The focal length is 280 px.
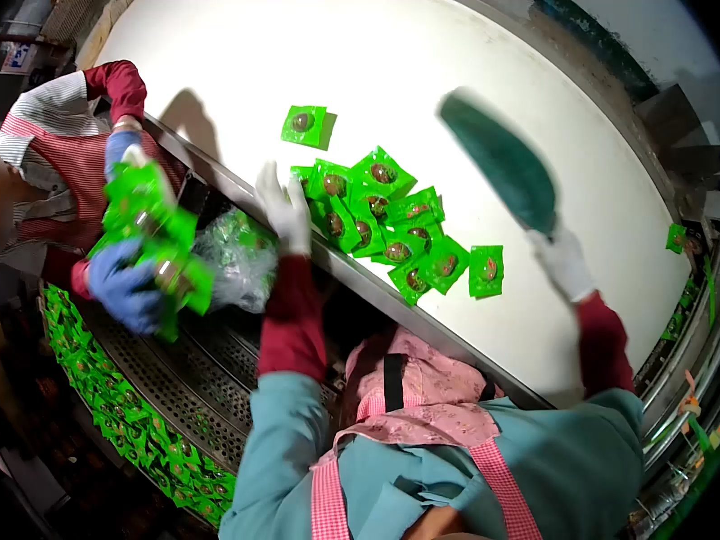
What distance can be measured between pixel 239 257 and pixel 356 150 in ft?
1.601

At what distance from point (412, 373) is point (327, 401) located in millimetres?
541

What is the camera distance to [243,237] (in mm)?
730

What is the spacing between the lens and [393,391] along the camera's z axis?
416 mm

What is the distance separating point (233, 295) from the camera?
70.2 cm

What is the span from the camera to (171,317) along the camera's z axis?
11.84 inches

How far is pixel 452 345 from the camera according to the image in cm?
51.2

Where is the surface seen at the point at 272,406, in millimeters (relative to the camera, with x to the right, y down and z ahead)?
(-107, 172, 302)

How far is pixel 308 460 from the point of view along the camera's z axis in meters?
0.265

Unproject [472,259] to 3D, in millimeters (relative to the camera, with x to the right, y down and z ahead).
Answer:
(203, -18, 470)

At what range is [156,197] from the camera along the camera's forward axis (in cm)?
21.4

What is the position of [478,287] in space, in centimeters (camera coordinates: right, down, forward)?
(22.0, 3.3, 48.1)

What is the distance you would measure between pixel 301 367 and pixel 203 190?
1.906 ft

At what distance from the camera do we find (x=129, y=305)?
0.242m

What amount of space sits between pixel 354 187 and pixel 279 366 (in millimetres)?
336

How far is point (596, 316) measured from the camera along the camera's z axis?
0.306 m
